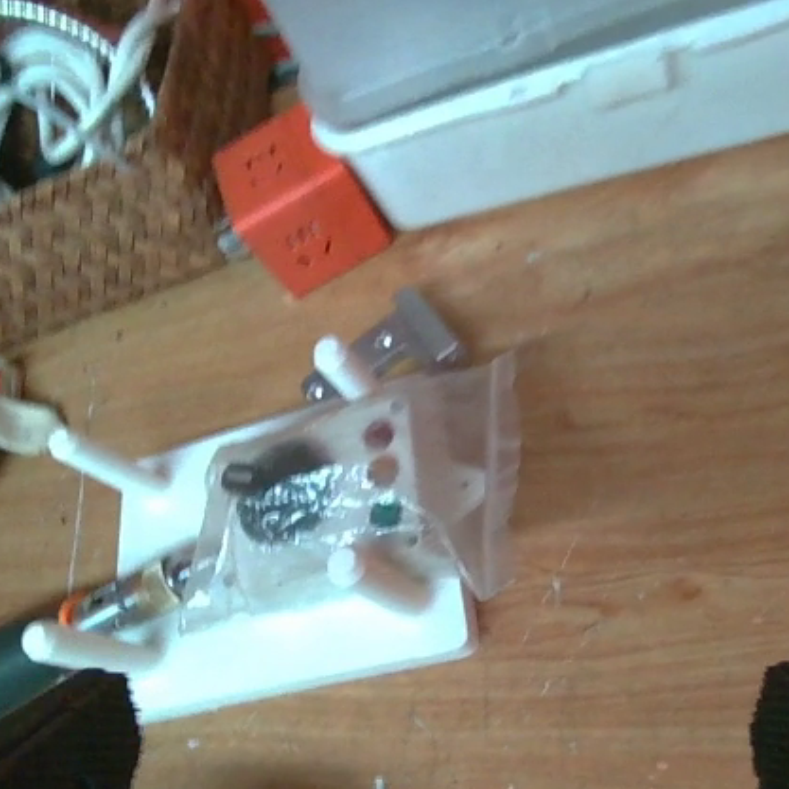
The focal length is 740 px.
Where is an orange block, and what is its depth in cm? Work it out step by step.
Position in the image: (299, 209)
Edge pixels: (248, 133), (341, 274)
Apparent size = √((341 − 248)² + (274 − 133)²) = 169 px
True size ≈ 7.9 cm
Depth = focal length × true size ÷ apparent size = 740 × 7.9 ÷ 169 = 34.6 cm
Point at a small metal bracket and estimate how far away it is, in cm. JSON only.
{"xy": [413, 335], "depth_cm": 32.7}
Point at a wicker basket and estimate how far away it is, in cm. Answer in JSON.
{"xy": [97, 237], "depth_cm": 36.8}
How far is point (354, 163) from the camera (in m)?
0.326
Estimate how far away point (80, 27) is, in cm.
34.9
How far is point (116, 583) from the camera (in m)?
0.305
